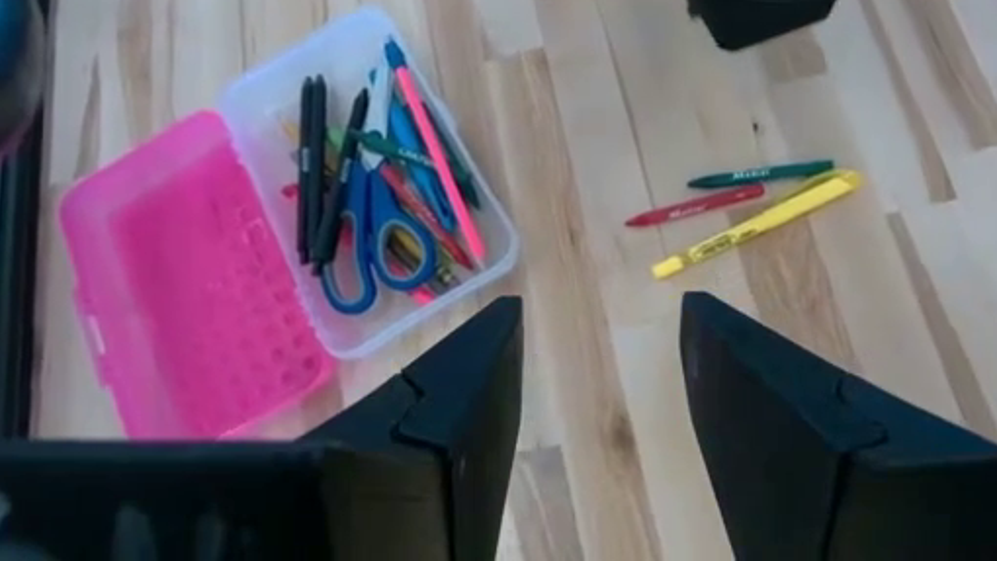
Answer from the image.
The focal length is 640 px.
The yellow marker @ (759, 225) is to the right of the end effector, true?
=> Yes.
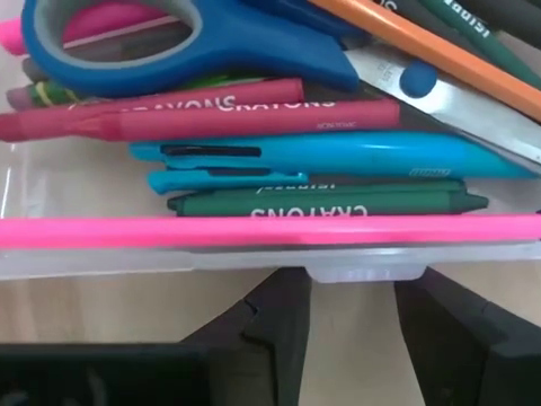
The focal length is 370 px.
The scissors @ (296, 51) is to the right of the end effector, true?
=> No.
